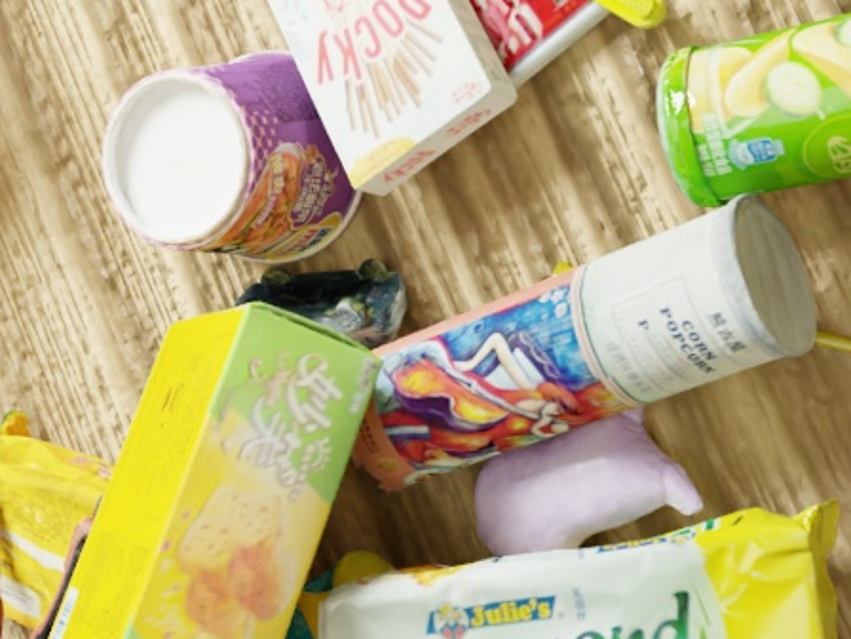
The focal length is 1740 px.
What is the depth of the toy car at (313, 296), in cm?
86.7
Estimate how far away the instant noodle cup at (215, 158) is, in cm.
85.1
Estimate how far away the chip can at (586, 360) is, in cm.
78.1
